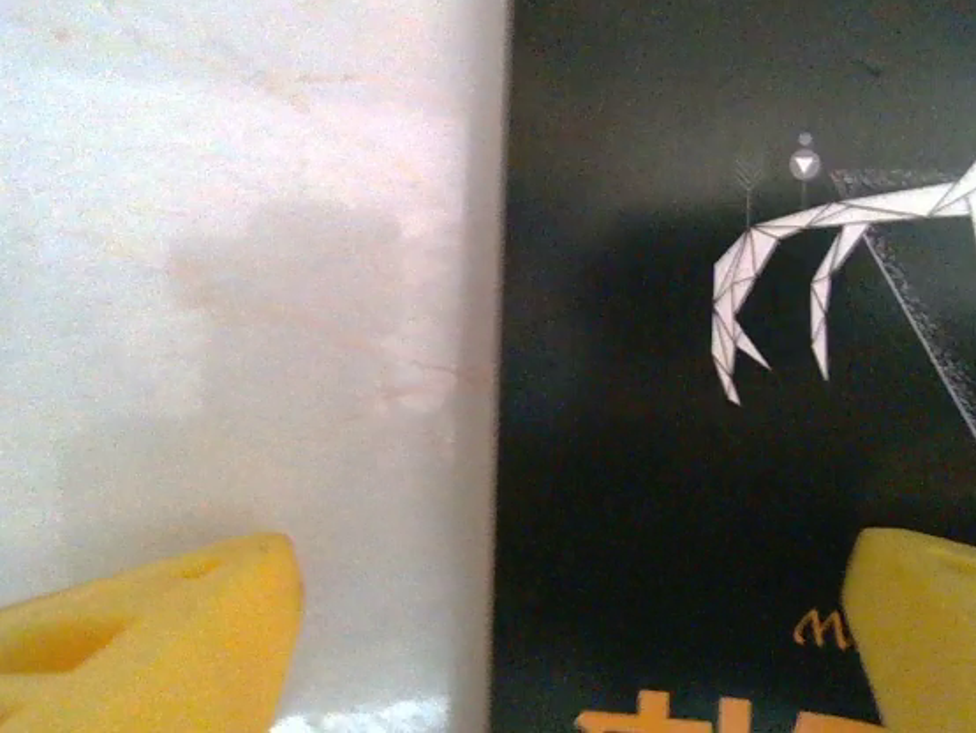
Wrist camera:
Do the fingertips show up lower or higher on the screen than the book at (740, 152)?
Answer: Lower.
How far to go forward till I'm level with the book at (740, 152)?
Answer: Approximately 1.9cm.
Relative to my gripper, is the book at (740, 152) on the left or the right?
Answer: Right.
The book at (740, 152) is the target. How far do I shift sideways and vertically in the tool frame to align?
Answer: Right by 2.1cm, then up by 5.2cm.
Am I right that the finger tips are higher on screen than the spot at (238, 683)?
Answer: Yes.
